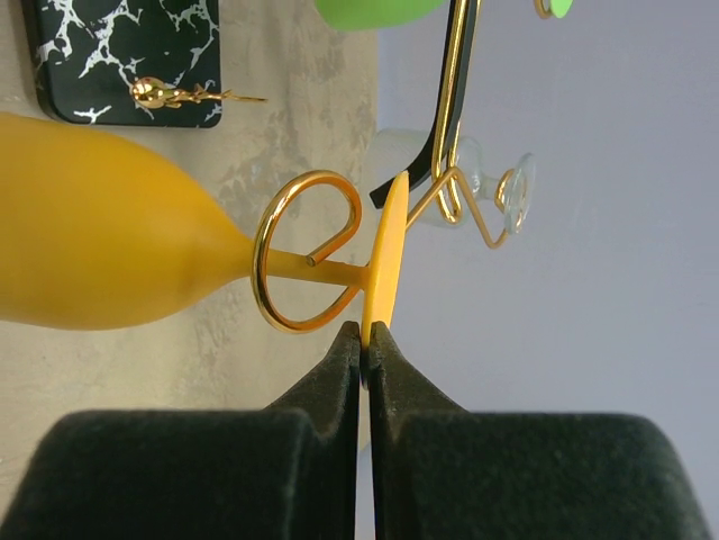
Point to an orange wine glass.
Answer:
(90, 243)

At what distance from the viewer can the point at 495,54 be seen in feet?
1.777

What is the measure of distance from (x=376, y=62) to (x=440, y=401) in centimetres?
61.3

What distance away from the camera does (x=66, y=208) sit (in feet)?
0.454

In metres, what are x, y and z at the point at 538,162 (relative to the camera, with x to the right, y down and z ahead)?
(0.221, -0.146, 0.565)

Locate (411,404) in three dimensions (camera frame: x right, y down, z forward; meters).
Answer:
(0.008, 0.023, 0.079)

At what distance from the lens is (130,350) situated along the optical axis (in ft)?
1.308

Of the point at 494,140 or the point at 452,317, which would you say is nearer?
the point at 494,140

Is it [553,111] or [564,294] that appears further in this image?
[564,294]

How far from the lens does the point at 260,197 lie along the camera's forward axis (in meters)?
0.486

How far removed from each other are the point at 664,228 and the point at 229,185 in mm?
499

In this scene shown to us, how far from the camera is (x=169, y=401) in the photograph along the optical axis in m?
0.446

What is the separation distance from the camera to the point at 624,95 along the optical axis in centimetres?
48.9

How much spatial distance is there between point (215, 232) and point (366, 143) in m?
0.507

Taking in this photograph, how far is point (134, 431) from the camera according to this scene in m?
0.034

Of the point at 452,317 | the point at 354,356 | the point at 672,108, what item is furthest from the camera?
the point at 452,317

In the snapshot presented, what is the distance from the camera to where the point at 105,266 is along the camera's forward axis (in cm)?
14.3

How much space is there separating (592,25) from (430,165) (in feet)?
1.337
